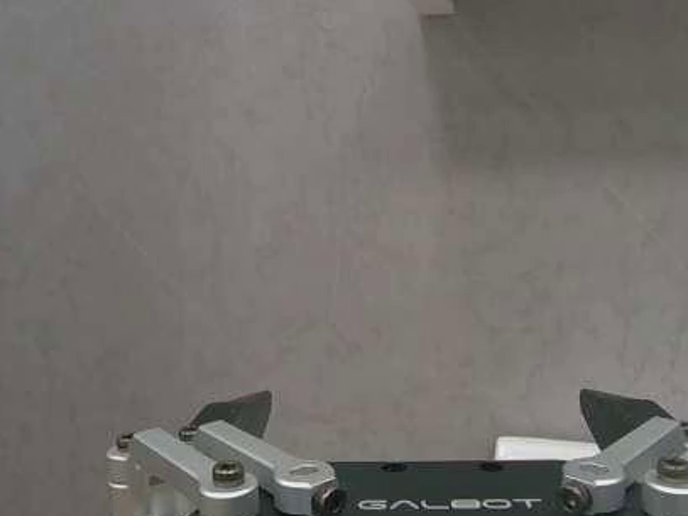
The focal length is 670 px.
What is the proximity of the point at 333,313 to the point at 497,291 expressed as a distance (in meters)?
0.150

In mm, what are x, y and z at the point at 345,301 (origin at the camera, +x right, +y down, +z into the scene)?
(2, 40, 608)

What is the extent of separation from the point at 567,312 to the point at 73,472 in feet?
1.679

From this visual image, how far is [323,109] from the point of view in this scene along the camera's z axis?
0.585 metres

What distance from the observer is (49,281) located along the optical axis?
25.91 inches

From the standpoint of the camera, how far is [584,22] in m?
0.517

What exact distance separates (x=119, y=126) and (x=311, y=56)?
0.624ft

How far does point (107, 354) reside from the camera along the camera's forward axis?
66.2 centimetres

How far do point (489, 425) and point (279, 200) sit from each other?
0.277m

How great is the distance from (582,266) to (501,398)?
5.39 inches

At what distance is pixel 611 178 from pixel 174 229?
392 millimetres

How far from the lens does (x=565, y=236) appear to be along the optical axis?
54.7 cm

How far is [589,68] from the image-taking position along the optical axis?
1.710 ft

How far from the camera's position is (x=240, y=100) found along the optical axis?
0.601 metres

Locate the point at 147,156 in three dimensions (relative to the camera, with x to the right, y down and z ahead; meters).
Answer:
(-0.179, -0.093, 0.622)

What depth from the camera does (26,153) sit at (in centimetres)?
63.9

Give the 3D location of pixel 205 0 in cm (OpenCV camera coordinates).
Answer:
(-12.2, -22.7, 59.1)

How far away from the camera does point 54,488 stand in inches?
27.45
